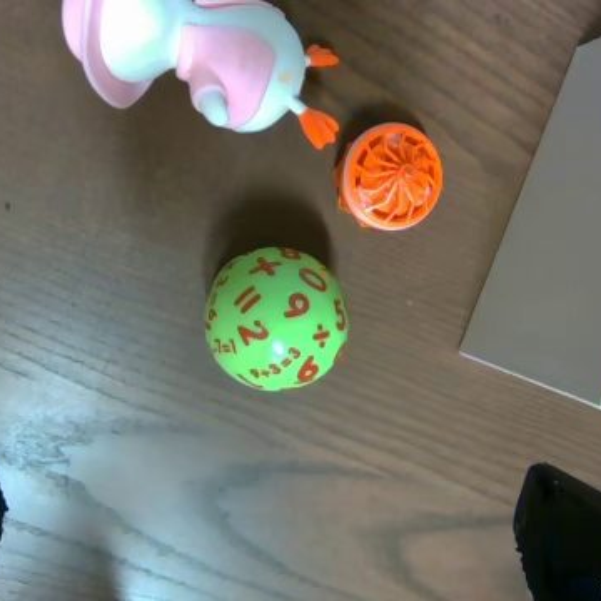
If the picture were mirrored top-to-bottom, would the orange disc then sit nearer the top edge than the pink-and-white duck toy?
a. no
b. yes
b.
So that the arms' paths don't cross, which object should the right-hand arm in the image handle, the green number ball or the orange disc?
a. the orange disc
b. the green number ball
a.
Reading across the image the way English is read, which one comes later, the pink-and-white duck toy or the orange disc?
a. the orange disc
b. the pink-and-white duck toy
a.
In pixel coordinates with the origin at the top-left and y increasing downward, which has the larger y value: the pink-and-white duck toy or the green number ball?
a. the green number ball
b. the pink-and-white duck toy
a.
